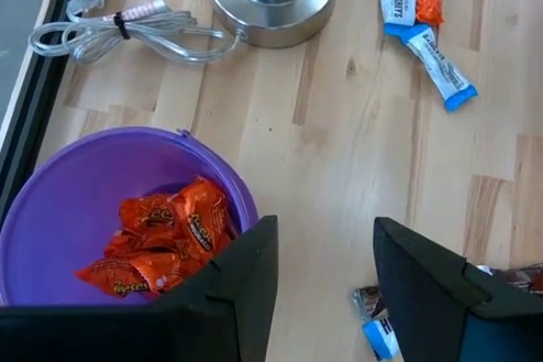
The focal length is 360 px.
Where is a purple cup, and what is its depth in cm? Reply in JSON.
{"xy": [45, 204], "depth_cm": 22.4}
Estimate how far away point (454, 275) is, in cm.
6.9
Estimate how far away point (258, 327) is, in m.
0.076
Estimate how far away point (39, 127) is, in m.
0.326
